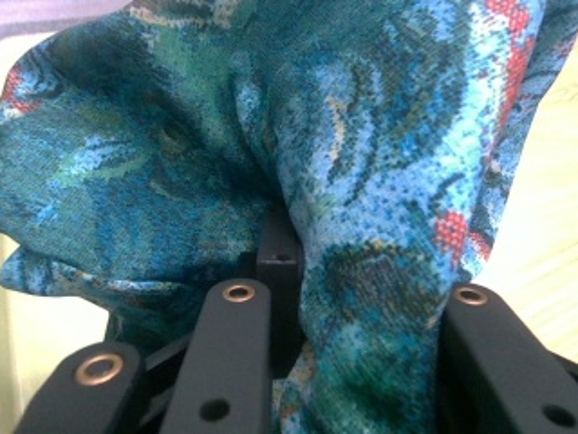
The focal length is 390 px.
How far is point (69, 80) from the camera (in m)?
0.099
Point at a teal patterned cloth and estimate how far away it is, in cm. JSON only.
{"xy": [194, 113], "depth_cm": 9.4}
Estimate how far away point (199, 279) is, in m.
0.102
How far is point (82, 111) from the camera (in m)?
0.099
